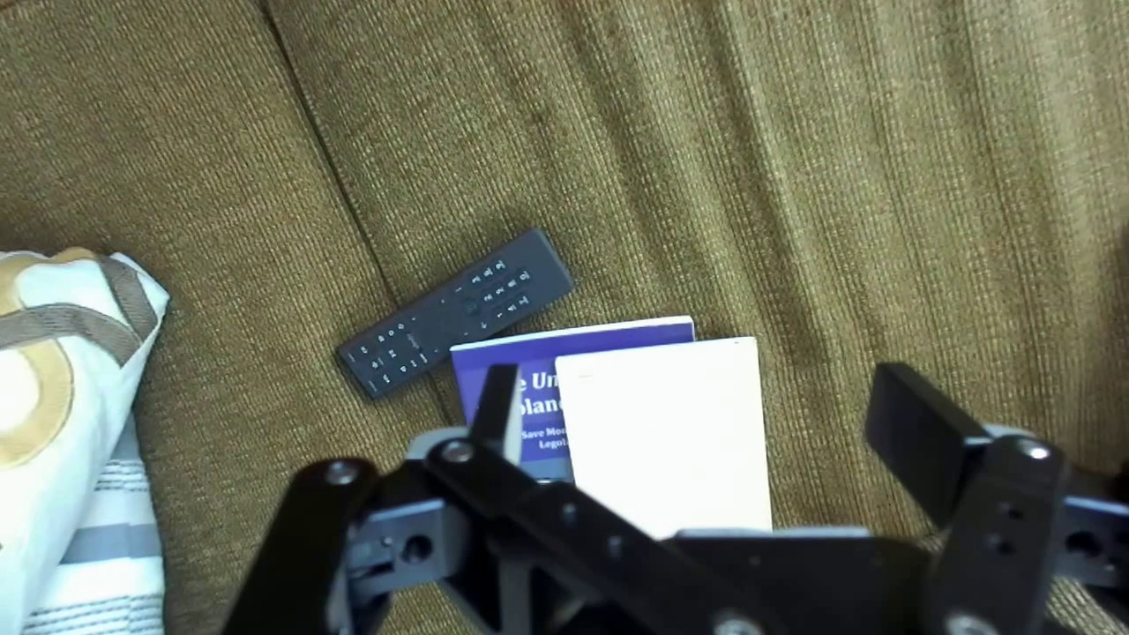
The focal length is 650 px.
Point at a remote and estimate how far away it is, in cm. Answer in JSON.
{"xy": [515, 280], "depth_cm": 40.0}
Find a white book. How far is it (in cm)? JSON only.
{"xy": [660, 402], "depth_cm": 41.5}
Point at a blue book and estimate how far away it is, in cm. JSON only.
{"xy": [534, 349], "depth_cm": 41.6}
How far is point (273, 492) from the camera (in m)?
0.483
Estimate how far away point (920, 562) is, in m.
0.090
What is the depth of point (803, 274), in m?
0.384
